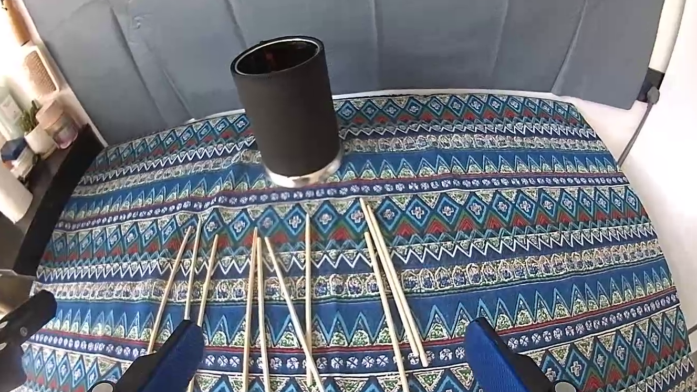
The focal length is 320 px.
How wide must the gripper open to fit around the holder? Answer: About 10.1 cm
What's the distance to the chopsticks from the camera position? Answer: About 32.4 cm
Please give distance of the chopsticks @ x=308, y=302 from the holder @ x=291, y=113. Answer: About 20.3 cm
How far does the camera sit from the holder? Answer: About 33.7 cm
